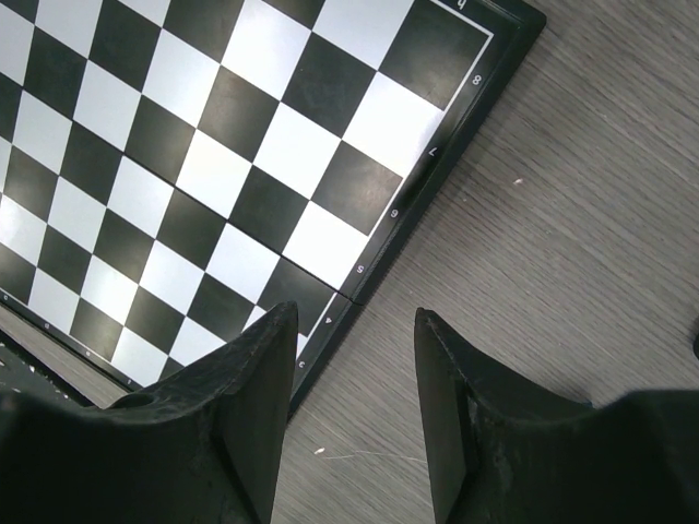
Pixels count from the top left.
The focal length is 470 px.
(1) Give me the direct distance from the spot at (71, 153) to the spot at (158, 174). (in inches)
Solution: 2.1 in
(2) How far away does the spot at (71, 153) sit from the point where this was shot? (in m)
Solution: 0.247 m
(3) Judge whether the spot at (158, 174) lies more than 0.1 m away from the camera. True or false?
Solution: true
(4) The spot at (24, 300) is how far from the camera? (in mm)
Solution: 293 mm
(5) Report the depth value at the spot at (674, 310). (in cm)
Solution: 20.4 cm
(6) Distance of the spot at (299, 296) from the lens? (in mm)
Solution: 237 mm
